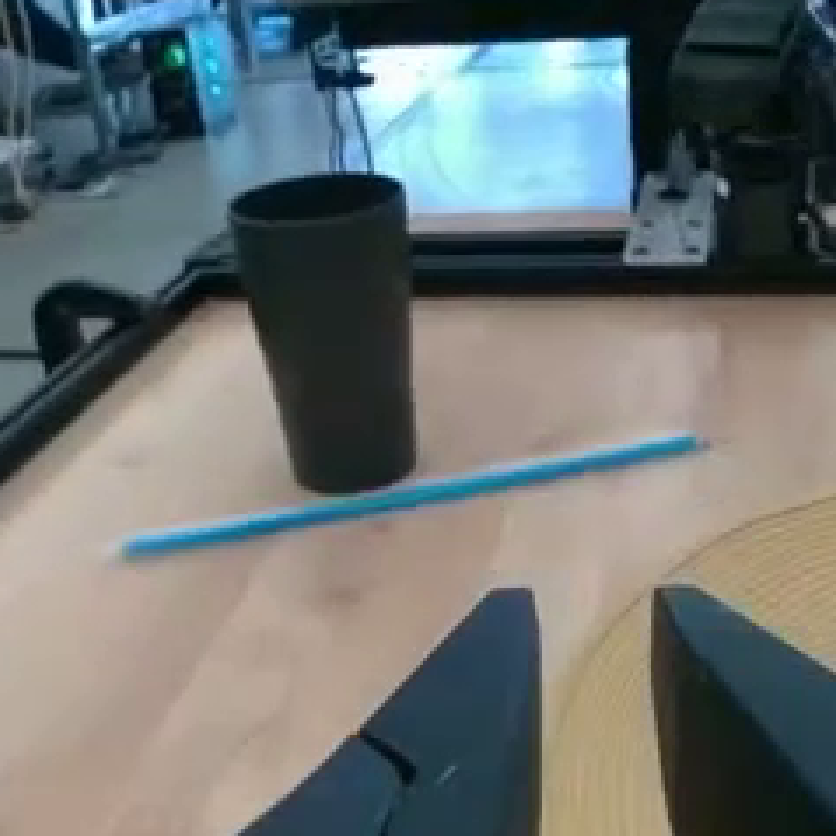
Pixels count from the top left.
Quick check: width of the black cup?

I'd say 63 mm.

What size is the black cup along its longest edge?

I'd guess 142 mm.

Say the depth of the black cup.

Roughly 453 mm.

